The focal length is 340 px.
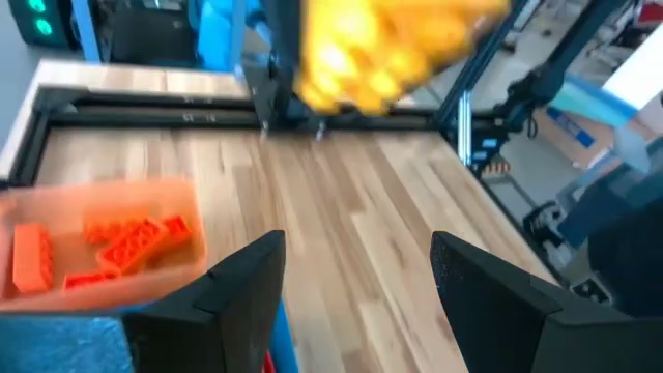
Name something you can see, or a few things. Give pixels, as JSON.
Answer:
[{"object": "block", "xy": [385, 47]}]

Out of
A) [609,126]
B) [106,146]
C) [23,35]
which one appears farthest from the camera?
[609,126]

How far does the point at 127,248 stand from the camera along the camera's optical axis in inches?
14.13

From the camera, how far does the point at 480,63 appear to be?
676 mm

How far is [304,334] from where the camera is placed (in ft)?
1.269

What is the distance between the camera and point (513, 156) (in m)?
2.879

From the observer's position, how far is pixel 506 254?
576 millimetres

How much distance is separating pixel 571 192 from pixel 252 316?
2.041 m

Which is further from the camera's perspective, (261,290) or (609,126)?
(609,126)

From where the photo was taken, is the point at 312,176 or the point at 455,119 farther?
the point at 455,119

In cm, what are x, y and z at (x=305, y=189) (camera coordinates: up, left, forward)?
(0.1, 4.7, 55.1)

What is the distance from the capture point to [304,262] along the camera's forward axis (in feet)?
1.489

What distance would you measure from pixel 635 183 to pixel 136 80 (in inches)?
71.17

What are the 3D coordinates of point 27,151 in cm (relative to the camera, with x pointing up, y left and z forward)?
(5.1, 40.8, 44.2)

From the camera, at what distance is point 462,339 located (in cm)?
8.6

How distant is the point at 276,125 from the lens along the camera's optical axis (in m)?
0.628

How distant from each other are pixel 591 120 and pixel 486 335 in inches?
149.18

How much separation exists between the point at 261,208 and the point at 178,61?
189.1 cm
